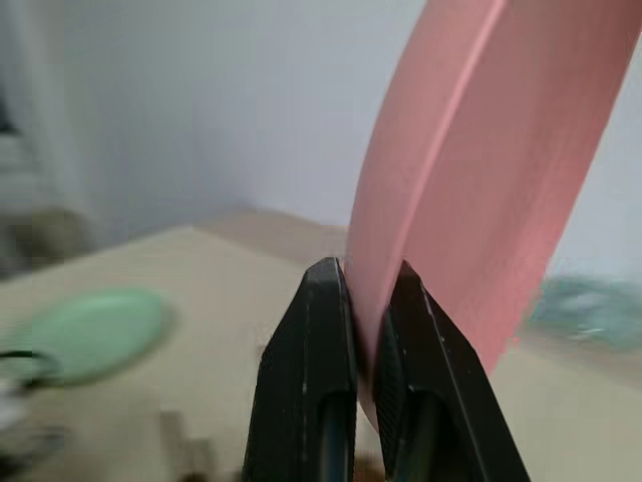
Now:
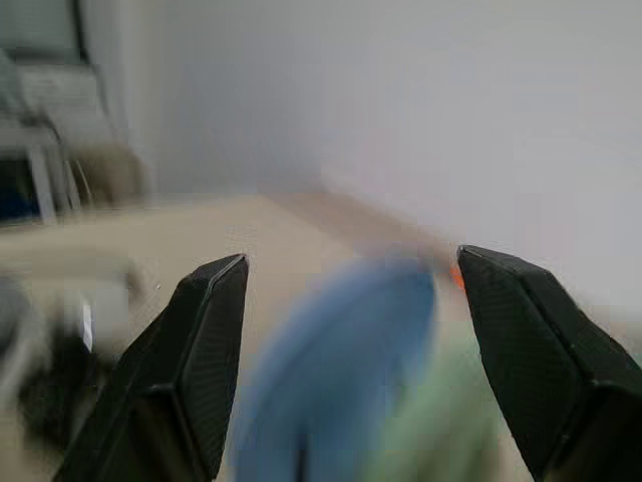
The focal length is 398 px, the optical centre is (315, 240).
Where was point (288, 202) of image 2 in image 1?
[226, 232]
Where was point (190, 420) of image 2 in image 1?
on the gripper
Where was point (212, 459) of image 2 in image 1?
on the gripper
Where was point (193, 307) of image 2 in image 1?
on the gripper
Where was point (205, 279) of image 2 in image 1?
on the gripper
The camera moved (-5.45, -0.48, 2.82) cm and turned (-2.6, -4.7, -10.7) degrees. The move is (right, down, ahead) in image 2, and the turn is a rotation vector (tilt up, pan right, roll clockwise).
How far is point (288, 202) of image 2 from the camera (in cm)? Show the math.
Same point in image 1: (226, 232)
Lens distortion: small
Corrected for the turn = (226, 232) rotated by (2.6, 4.7, 10.7) degrees = (264, 201)
Shift in x = 264 - 288 = -24 px
Pixels from centre = 264 - 315 = -51 px
Depth = (focal length * move right - pixels from centre * move ahead) / shift = (398 * (-5.45) - (-51) * 2.82) / (-24) = (-2169.1 - (-143.82)) / (-24) = -2025.28 / (-24) = 84.4 cm
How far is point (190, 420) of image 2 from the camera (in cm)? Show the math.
Same point in image 1: it moves with the camera, so can't triangulate
Depth by eye ~ 6.1 cm
